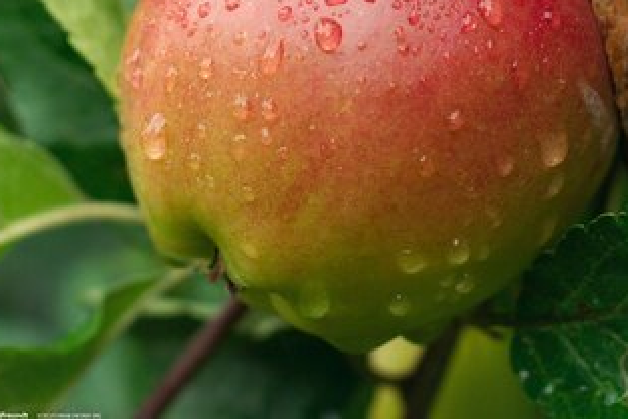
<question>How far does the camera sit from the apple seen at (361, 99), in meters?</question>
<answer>0.329 m</answer>
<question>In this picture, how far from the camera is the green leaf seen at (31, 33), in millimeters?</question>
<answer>428 mm</answer>
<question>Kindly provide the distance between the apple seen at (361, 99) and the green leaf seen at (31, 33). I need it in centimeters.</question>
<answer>11.4 cm</answer>
